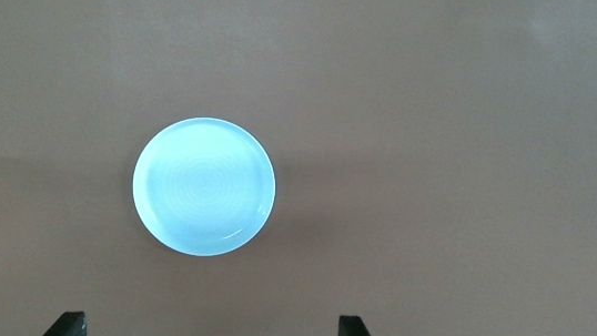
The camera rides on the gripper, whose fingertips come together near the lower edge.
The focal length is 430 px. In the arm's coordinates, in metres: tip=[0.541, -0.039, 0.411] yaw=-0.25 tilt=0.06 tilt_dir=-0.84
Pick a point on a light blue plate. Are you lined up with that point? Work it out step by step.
Light blue plate: pixel (203, 175)
Where the gripper would land: (218, 168)
Offset right in the picture ≈ -0.019 m
Offset up in the picture ≈ -0.010 m
Picture right, in the arm's axes = (cos(yaw), sin(yaw)) = (cos(-0.25), sin(-0.25)) = (0.969, -0.247)
Picture up, in the arm's axes = (-sin(yaw), cos(yaw)) = (0.247, 0.969)
Move = offset right · picture right + offset up · picture up = -0.019 · (0.969, -0.247) + (-0.010) · (0.247, 0.969) = (-0.021, -0.005) m
Target = tip + move = (0.541, -0.039) + (-0.021, -0.005) = (0.520, -0.044) m
Length of the move = √((-0.021)² + (-0.005)²) = 0.022 m
Lined up (within 0.02 m)? 0.022 ≥ 0.02, so no
